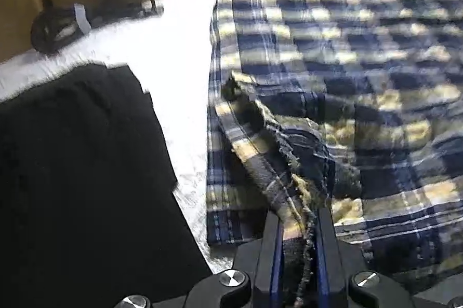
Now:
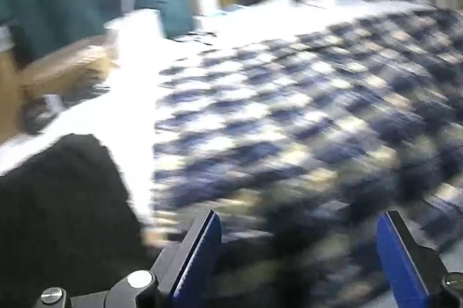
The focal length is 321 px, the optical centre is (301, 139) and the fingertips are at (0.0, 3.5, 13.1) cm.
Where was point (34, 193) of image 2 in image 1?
[27, 138]
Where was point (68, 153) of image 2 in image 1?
[80, 89]
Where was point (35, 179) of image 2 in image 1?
[31, 118]
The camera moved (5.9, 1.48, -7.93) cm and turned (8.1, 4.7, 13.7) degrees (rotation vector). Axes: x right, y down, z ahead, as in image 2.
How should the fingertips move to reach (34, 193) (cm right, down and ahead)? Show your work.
Match in image 1: (27, 138)
Lens distortion: noticeable, but triangulation still works here
With the camera's turn undone = (27, 138) rotated by (-8.1, -4.7, -13.7) degrees = (-16, 261)
Disparity in y = 261 - 193 = 68 px
Pixels from centre = 261 - 139 = 122 px
Depth = (focal length · move down - pixels from centre · move ahead) / disparity = (321 · 1.48 - 122 · (-7.93)) / 68 = (475.08 - (-967.46)) / 68 = 1442.54 / 68 = 21.2 cm
Right of the camera ≈ -24.2 cm
Down from the camera ≈ 5.0 cm
From the fingertips = (right, down, depth) - fingertips = (-24.2, 5.0, 21.2) - (0.0, 3.5, 13.1) = (-24.2, 1.5, 8.1) cm
Is that point where the fingertips would close? no
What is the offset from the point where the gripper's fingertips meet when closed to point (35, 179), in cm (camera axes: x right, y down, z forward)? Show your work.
Match in image 1: (31, 118)
Lens distortion: noticeable, but triangulation still works here
With the camera's turn undone = (31, 118) rotated by (-8.1, -4.7, -13.7) degrees = (-13, 237)
Disparity in y = 237 - 179 = 58 px
Pixels from centre = 237 - 139 = 98 px
Depth = (focal length · move down - pixels from centre · move ahead) / disparity = (321 · 1.48 - 98 · (-7.93)) / 58 = (475.08 - (-777.14)) / 58 = 1252.22 / 58 = 21.6 cm
Right of the camera ≈ -24.3 cm
Down from the camera ≈ 3.7 cm
From the fingertips = (right, down, depth) - fingertips = (-24.3, 3.7, 21.6) - (0.0, 3.5, 13.1) = (-24.3, 0.2, 8.5) cm
Is that point where the fingertips would close? no
